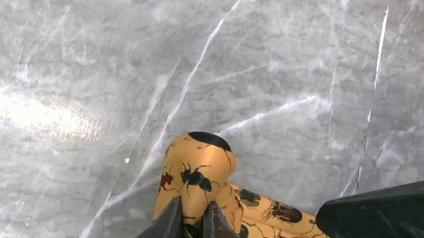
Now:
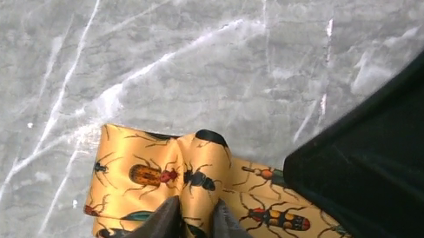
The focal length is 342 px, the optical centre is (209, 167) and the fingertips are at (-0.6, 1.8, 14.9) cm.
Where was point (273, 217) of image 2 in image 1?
out of view
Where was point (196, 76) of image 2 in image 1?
[280, 137]
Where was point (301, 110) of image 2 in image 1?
[346, 176]
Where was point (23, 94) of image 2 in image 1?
[122, 127]
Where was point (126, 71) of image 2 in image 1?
[224, 122]
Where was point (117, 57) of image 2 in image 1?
[218, 108]
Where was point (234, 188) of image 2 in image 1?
[304, 235]
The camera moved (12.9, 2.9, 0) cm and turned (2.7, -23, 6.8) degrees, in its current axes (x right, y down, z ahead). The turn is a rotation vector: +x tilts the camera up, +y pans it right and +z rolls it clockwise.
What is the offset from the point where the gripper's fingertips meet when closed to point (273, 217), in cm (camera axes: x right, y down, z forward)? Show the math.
In image 1: out of view, so can't triangulate
Estimated depth ≈ 16.6 cm
Right of the camera = (x - centre x) · depth / focal length = (273 - 209) · 16.6 / 342 = 3.1 cm
Down from the camera = (y - centre y) · depth / focal length = (217 - 167) · 16.6 / 342 = 2.4 cm
Offset = (right, down, depth) - fingertips = (3.1, 2.4, 16.6) - (-0.6, 1.8, 14.9) = (3.7, 0.6, 1.7) cm
If I closed now, would that point be between the fingertips? maybe
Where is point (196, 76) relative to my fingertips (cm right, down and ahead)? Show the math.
In image 1: (280, 137)
Lens distortion: small
Corrected for the turn = (280, 137) rotated by (-2.7, 23, -6.8) degrees = (441, 130)
Parallax in x = 441 - 196 = 245 px
Pixels from centre = 441 - 209 = 232 px
Depth = (focal length · move right - pixels from centre · move ahead) / parallax = (342 · 12.9 - 232 · 0) / 245 = (4411.8 - 0) / 245 = 4411.8 / 245 = 18.0 cm
Right of the camera = (x - centre x) · depth / focal length = (196 - 209) · 18.0 / 342 = -0.7 cm
Down from the camera = (y - centre y) · depth / focal length = (76 - 167) · 18.0 / 342 = -4.8 cm
Offset = (right, down, depth) - fingertips = (-0.7, -4.8, 18.0) - (-0.6, 1.8, 14.9) = (-0.1, -6.6, 3.1) cm
If I closed now, would that point be between the fingertips? no
